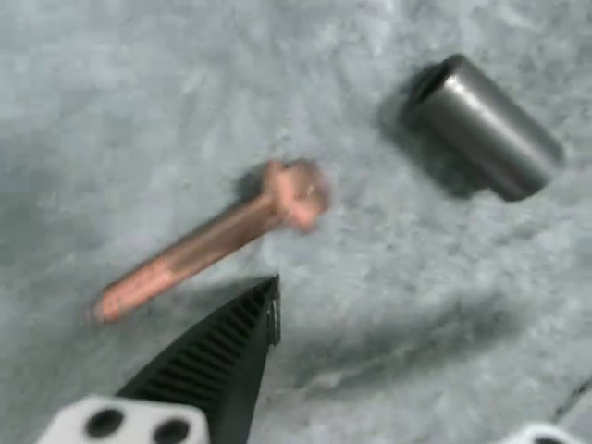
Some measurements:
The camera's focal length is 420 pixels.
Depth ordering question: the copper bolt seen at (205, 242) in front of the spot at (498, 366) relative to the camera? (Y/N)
Y
